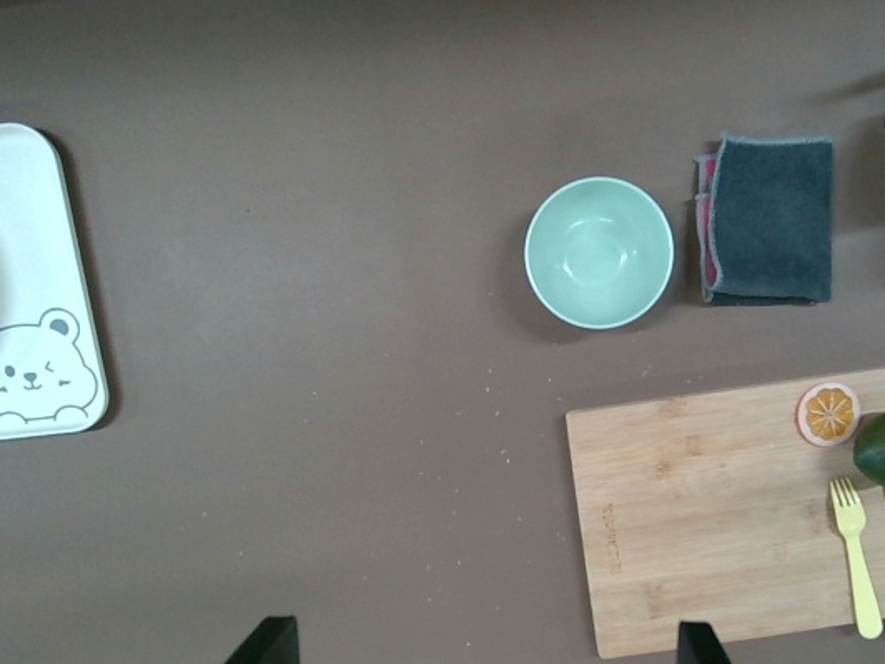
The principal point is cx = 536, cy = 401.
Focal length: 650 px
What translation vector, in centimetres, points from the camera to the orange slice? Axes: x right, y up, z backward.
(26.2, -0.6, -57.4)
